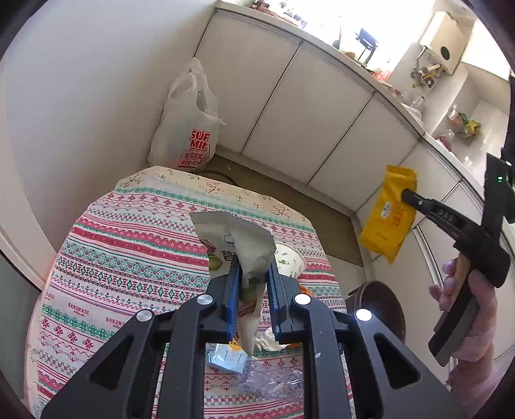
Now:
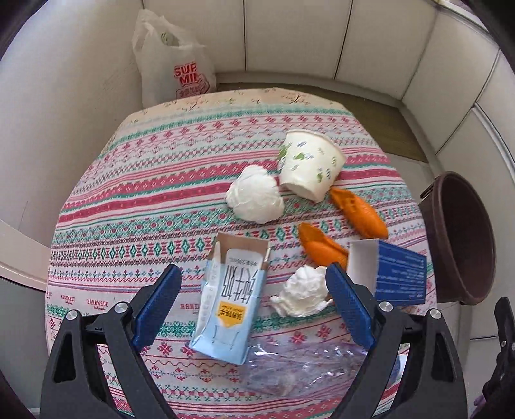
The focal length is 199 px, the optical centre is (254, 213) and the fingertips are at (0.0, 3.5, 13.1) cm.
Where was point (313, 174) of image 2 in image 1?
[288, 274]
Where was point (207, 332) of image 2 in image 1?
[221, 353]
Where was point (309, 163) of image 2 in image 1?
[286, 267]
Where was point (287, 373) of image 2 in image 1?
[260, 386]
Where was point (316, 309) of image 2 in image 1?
[279, 348]
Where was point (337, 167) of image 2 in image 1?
[300, 271]
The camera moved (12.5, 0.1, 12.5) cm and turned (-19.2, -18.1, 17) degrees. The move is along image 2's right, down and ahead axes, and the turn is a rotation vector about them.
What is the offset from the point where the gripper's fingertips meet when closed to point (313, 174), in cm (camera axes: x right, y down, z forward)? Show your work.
Match in image 1: (288, 274)
Lens distortion: small
Without the rotation = (288, 274) rotated by (19.2, 18.1, -17) degrees = (364, 186)
Parallax in x = 364 - 313 = 51 px
Pixels from centre = 364 - 254 = 110 px
Depth = (focal length * move right - pixels from centre * move ahead) / parallax = (199 * 12.5 - 110 * 12.5) / 51 = (2487.5 - 1375) / 51 = 1112.5 / 51 = 21.8 cm
Right of the camera ~ 6.8 cm
Down from the camera ~ -4.4 cm
From the fingertips = (right, down, depth) - fingertips = (6.8, -4.4, 21.8) - (0.0, 3.5, 13.1) = (6.8, -7.9, 8.7) cm
Would the fingertips close on that exact spot? no
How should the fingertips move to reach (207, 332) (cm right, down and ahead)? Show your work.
Match in image 1: (221, 353)
Lens distortion: too large to triangulate
Depth ~ 15.1 cm
Right of the camera ~ -4.2 cm
Down from the camera ~ 10.7 cm
From the fingertips = (right, down, depth) - fingertips = (-4.2, 10.7, 15.1) - (0.0, 3.5, 13.1) = (-4.2, 7.2, 2.0) cm
Would the fingertips close on that exact spot? no
